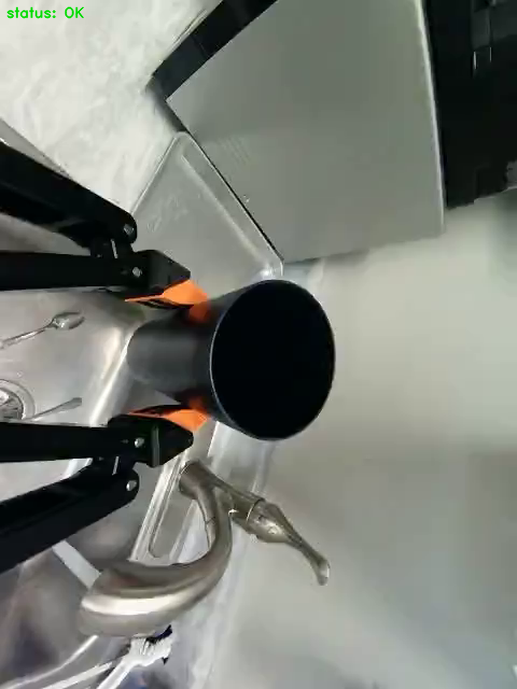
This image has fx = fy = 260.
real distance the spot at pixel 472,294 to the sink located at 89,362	68.9 cm.
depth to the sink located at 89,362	51.3 cm.
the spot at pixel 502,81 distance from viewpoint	23.8 cm.
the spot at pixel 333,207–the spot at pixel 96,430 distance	45.4 cm.
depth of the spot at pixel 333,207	41.4 cm.
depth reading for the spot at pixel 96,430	10.5 cm.
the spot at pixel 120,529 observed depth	42.2 cm.
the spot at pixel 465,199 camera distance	37.0 cm.
